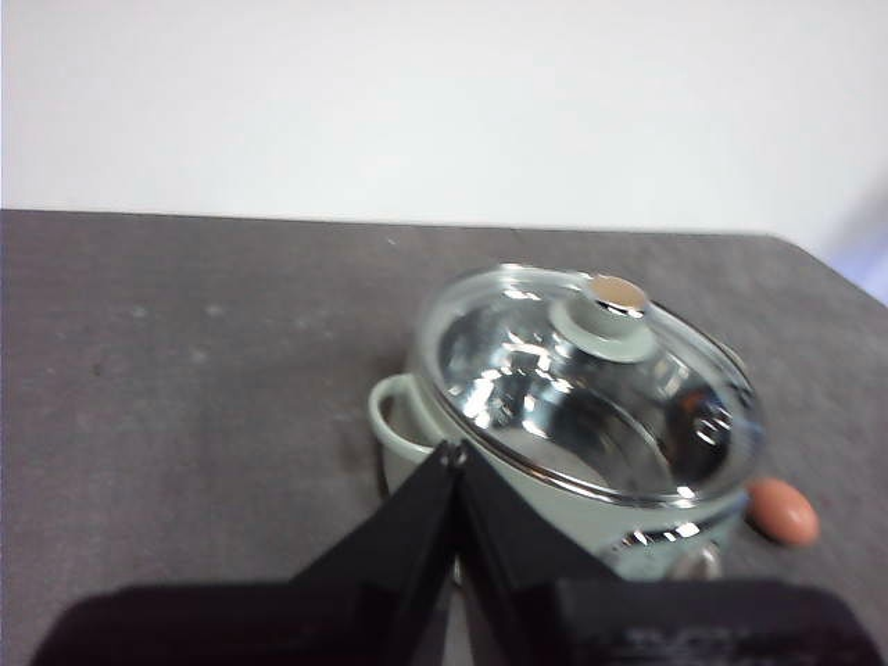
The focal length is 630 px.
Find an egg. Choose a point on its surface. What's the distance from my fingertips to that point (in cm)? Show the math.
Where the fingertips would meet: at (453, 461), depth ≈ 13.3 cm
Egg: at (784, 511), depth ≈ 50.8 cm
Forward = object depth − fingertip depth = 50.8 − 13.3 = 37.5 cm
Right of the fingertips ≈ 26.5 cm
Down from the fingertips ≈ 11.6 cm
Total distance = √(forward² + right² + down²) = √(37.5² + 26.5² + 11.6²) = 47.4 cm
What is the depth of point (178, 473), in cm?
44.3
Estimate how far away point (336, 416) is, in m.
0.52
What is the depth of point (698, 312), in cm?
81.5
